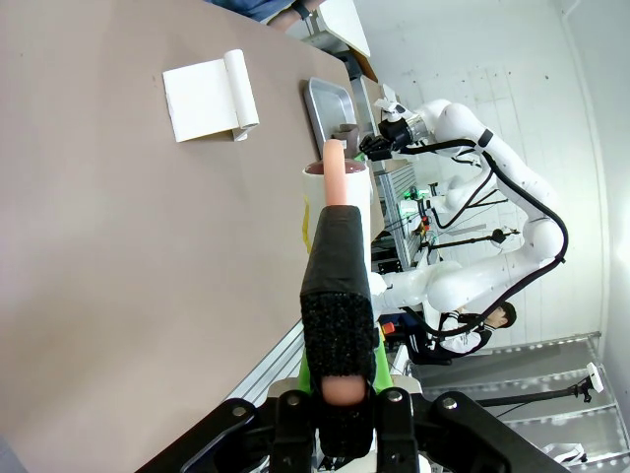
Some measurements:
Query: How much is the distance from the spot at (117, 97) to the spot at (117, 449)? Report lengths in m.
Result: Close to 0.389 m.
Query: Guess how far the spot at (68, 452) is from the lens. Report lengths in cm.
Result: Its depth is about 23.3 cm.
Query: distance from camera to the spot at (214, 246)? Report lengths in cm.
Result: About 47.7 cm.
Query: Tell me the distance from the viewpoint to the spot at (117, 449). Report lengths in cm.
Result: It's 28.3 cm away.
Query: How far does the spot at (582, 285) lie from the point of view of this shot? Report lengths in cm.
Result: 321.0 cm or so.
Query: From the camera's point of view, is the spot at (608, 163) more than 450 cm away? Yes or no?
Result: No.
